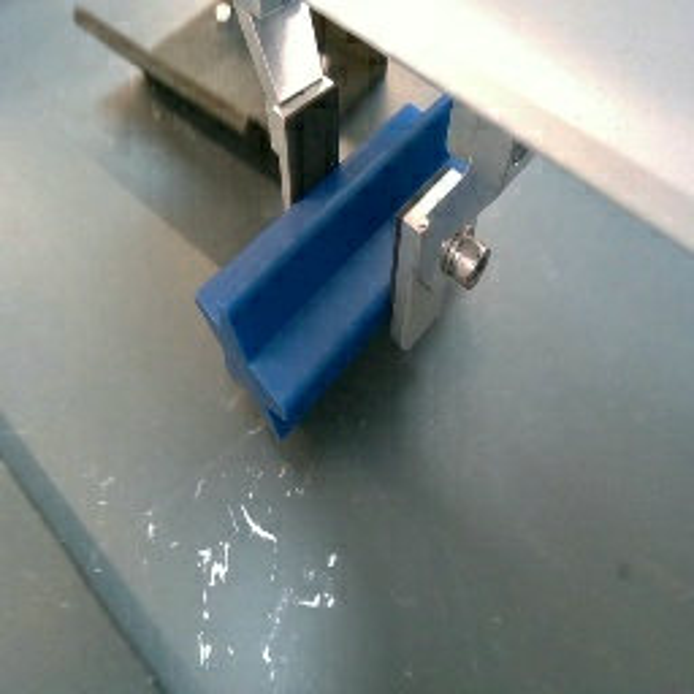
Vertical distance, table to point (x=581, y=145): 10 centimeters
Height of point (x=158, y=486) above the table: 0 centimeters
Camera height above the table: 14 centimeters
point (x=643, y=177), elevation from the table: 10 centimeters
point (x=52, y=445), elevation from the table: 0 centimeters
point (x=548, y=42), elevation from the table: 10 centimeters
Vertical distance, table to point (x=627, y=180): 10 centimeters
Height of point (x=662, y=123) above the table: 10 centimeters
